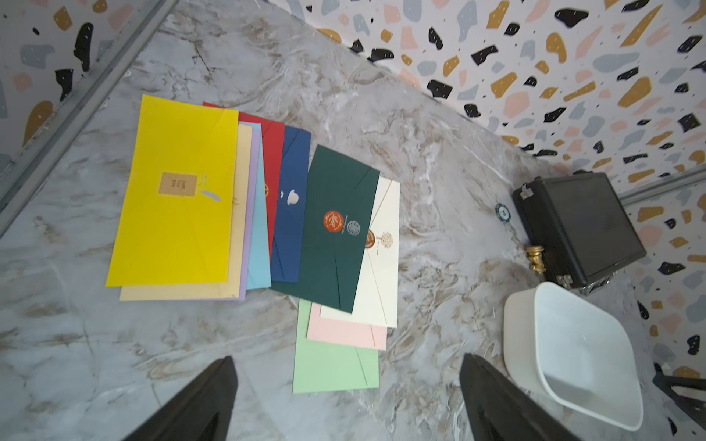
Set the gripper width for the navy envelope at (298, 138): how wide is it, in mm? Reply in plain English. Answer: It's about 37 mm across.
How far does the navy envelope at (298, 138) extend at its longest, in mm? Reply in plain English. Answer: around 219 mm
